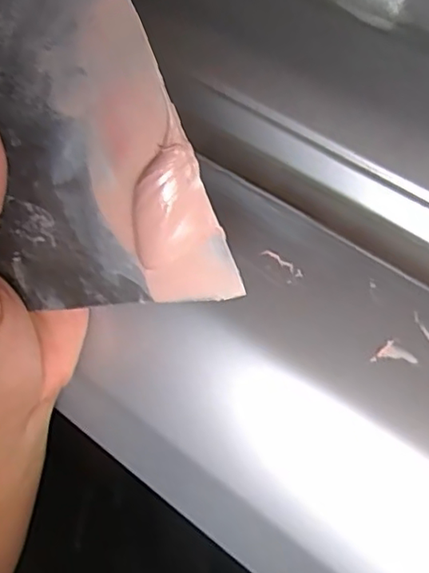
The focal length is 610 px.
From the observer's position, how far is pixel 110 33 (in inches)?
6.70

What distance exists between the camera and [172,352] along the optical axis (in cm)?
26.5

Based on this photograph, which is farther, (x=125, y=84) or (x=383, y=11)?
(x=383, y=11)

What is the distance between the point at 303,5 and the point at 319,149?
12.4 cm

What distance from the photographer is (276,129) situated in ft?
1.023

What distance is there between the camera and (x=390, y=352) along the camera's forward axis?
0.798 ft

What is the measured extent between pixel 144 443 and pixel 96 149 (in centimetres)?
14.3

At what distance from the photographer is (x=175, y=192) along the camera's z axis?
0.620 ft

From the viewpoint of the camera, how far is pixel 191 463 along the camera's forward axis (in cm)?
26.3

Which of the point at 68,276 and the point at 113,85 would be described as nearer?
the point at 113,85

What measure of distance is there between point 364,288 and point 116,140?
0.125 meters

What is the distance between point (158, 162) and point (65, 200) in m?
0.038

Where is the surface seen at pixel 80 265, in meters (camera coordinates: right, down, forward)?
(-0.048, -0.007, 0.214)

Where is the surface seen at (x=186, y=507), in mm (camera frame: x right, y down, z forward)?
(-13, 101, 286)

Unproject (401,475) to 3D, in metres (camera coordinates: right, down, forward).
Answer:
(0.071, 0.072, 0.245)

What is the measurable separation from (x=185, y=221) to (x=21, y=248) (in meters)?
0.064

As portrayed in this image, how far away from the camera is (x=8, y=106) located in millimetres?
189

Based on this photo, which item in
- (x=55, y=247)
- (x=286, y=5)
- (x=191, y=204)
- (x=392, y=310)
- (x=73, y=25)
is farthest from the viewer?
(x=286, y=5)

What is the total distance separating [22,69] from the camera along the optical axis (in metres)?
0.181

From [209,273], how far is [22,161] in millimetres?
74

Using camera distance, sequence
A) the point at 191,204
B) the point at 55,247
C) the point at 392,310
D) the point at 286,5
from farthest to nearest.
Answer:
the point at 286,5 → the point at 392,310 → the point at 55,247 → the point at 191,204

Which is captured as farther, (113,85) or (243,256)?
(243,256)

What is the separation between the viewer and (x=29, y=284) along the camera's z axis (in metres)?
0.222
